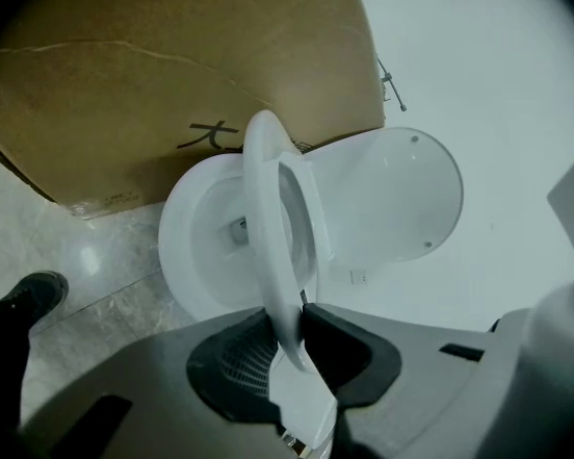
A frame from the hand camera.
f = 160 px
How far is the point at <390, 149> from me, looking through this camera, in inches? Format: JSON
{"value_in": 12.8}

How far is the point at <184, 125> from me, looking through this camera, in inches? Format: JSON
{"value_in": 6.0}

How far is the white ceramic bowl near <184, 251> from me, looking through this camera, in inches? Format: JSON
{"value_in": 7.7}

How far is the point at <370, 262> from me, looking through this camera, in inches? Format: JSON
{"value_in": 17.4}

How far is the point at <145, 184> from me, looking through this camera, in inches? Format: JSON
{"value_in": 10.5}

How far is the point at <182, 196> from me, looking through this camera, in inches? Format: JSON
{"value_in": 7.6}

